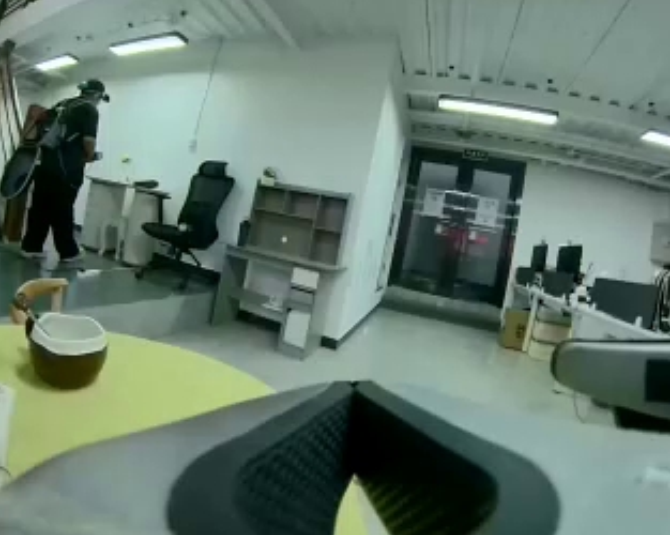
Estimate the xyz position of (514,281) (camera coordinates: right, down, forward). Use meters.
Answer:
(2.548, 0.254, 4.258)

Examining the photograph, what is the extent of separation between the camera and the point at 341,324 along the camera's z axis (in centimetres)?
268.4

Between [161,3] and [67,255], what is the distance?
243.8 centimetres

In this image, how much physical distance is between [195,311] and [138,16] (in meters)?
3.035

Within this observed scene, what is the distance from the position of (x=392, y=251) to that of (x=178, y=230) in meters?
3.136

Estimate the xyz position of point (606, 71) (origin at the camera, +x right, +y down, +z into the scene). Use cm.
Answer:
(242.1, -164.0, 197.6)

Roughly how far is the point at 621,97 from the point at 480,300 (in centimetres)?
318.6

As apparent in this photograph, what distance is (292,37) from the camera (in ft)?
7.851

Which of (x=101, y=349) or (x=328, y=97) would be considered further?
(x=328, y=97)

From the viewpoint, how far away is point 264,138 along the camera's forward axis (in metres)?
2.721

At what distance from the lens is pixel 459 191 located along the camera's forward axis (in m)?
4.450

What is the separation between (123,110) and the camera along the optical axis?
124.87 inches

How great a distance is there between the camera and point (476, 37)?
2093mm

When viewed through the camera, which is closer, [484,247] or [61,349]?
[61,349]

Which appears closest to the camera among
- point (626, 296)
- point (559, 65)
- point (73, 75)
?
point (626, 296)

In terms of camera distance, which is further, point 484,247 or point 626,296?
point 484,247

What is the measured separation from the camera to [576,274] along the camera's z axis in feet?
7.949

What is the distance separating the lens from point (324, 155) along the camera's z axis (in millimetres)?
2592

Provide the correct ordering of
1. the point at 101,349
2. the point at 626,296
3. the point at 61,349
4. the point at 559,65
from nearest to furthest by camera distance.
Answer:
the point at 61,349 < the point at 101,349 < the point at 626,296 < the point at 559,65

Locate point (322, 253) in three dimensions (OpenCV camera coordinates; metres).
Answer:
(-0.105, -0.111, 2.624)

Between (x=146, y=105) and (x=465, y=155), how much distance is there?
14.216ft

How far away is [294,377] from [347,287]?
0.871 m

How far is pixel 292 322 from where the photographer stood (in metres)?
2.370
